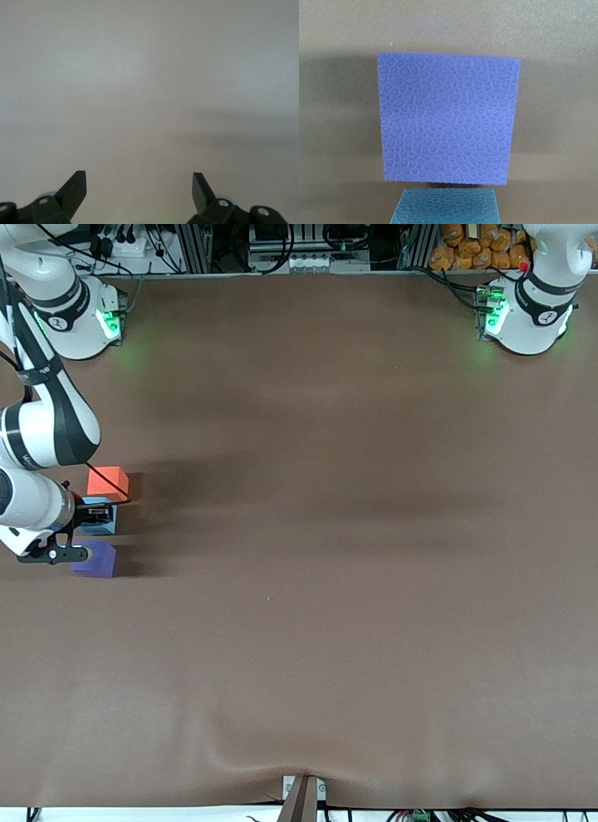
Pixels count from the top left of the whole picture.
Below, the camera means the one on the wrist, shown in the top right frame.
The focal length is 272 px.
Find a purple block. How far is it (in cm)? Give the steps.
Location: (445, 126)
Edge pixels: (380, 116), (513, 121)
Size in the image = sqrt((513 - 380)**2 + (121 - 116)**2) = 133 px
True size ~ 5.8 cm
Depth = focal length * true size / size in the image = 272 * 5.8 / 133 = 11.9 cm
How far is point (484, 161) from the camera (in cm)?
12.5
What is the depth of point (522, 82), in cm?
17.1
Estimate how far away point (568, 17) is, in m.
0.157
